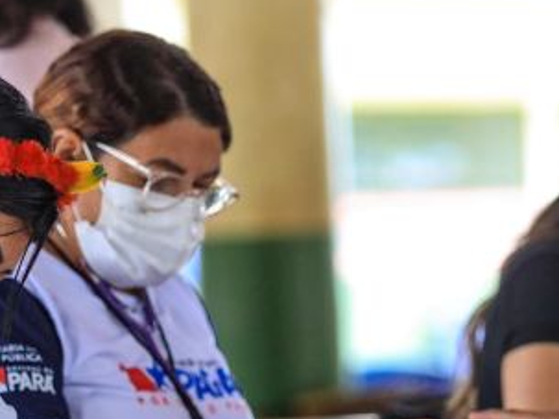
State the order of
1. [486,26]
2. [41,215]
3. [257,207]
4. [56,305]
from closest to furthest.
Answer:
[41,215]
[56,305]
[257,207]
[486,26]

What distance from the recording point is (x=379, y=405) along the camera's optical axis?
40.2ft

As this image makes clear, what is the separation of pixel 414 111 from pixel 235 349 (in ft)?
49.2

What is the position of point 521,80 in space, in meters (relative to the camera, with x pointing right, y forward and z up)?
(2.07, 30.17, 1.11)

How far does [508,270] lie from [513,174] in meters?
25.4

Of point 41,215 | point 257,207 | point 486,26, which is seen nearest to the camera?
point 41,215

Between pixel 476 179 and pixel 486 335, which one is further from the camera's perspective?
pixel 476 179

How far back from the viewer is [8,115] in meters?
4.23

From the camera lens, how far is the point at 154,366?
539cm

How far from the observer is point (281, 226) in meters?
15.8

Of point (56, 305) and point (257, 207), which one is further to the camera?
point (257, 207)

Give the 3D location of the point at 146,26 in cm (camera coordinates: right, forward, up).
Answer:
(-68, 1817, 94)

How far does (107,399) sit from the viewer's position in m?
5.27

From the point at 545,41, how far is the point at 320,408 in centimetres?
1528

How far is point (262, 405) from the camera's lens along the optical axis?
1570cm

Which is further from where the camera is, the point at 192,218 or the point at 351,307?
the point at 351,307

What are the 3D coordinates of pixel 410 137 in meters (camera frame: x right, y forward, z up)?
(1.15, 30.91, 0.63)

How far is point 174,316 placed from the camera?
573 centimetres

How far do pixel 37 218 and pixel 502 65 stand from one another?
25.8 meters

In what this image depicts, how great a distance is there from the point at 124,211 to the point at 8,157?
132 centimetres

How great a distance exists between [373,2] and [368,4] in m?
0.12

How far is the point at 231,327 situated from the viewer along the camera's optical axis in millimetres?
15817

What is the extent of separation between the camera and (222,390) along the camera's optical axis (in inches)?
223
